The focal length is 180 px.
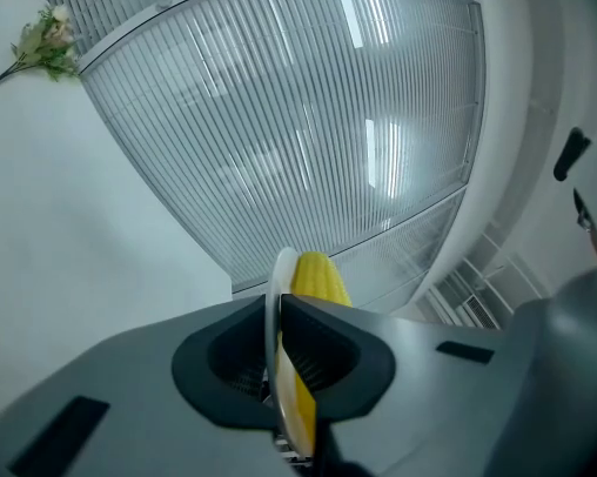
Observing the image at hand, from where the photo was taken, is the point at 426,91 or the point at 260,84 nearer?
the point at 260,84

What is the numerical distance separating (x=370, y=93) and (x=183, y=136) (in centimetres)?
60.0

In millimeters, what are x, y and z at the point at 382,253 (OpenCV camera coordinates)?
(559, 106, 1151)

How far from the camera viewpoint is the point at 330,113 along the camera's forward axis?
0.466 metres

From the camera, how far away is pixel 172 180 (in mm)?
445

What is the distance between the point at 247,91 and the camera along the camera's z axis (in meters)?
0.353

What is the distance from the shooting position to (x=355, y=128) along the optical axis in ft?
1.728

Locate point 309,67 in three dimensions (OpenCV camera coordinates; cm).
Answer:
(4.4, -46.1, 35.3)

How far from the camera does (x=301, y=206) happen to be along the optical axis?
2.244 feet

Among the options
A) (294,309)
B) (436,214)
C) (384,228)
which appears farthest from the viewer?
(436,214)

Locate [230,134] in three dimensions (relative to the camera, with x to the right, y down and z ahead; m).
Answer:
(-0.188, -0.291, 0.421)

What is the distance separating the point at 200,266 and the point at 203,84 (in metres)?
0.582

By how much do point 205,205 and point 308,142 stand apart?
406mm

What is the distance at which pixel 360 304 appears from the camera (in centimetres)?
174.6

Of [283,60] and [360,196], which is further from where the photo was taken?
[360,196]

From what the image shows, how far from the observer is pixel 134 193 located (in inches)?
13.56

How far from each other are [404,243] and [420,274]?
1.008 metres

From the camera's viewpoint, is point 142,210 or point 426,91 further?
point 426,91

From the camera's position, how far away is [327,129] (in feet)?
1.643

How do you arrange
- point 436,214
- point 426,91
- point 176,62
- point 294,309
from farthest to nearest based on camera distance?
1. point 436,214
2. point 426,91
3. point 176,62
4. point 294,309

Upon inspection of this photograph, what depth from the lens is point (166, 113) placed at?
1.036 ft

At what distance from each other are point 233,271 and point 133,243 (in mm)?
536

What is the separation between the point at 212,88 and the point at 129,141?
28.1cm
